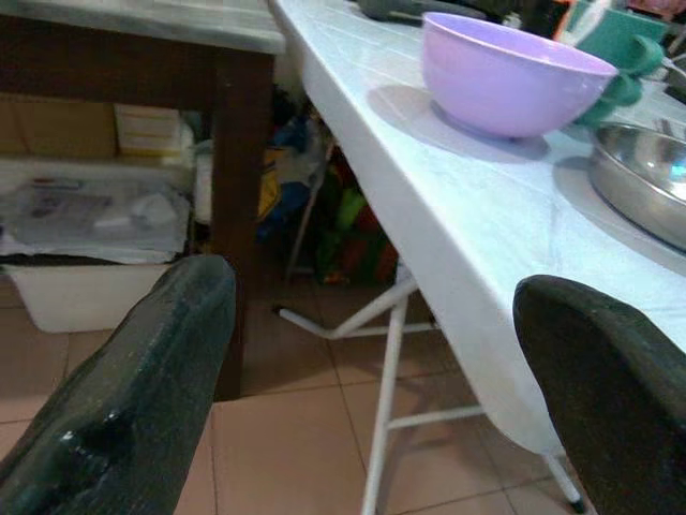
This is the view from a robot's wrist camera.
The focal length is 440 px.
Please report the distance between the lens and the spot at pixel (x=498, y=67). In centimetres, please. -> 28.0 centimetres
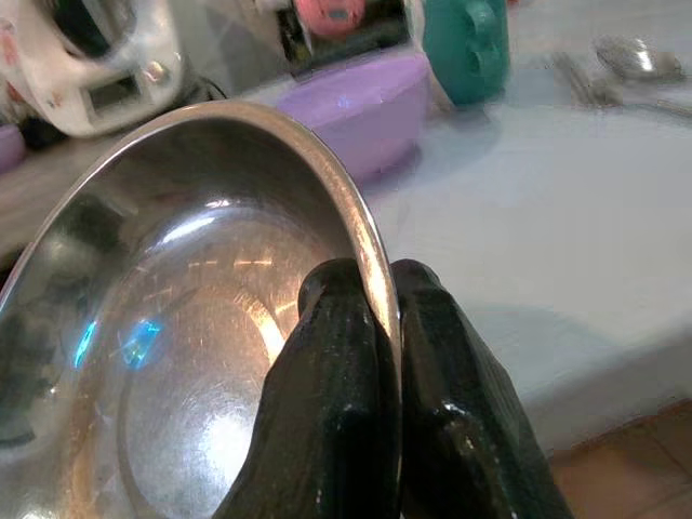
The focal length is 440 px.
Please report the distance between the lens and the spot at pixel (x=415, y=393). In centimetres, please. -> 6.0 centimetres
